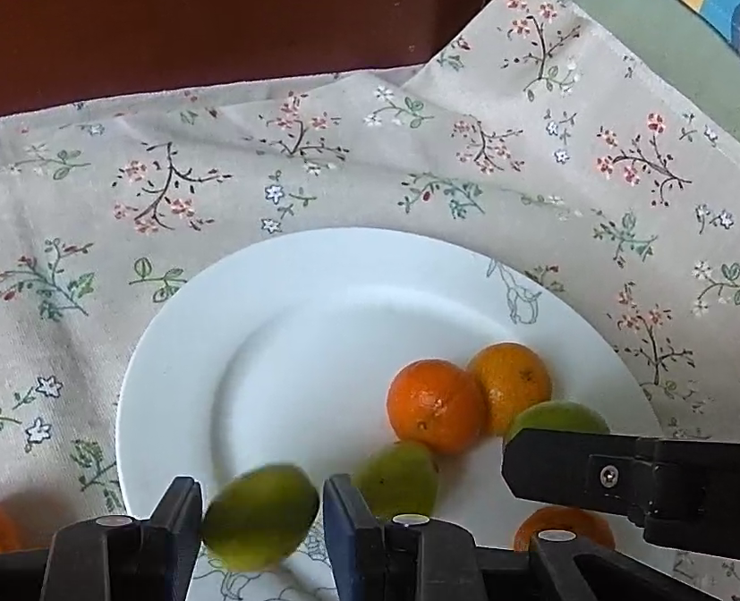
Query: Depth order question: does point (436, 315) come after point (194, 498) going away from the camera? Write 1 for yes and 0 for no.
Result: 1
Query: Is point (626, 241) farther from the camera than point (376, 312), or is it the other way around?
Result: point (626, 241)
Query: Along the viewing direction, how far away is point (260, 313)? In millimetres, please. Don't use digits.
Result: two hundred fifty millimetres
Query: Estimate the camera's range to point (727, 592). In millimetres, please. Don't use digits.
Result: two hundred twenty-two millimetres
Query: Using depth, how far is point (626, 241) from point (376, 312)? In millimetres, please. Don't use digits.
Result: one hundred seventy-seven millimetres
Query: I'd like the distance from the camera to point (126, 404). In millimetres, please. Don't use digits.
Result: two hundred millimetres
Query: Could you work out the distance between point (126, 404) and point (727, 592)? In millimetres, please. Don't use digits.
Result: two hundred thirty-nine millimetres
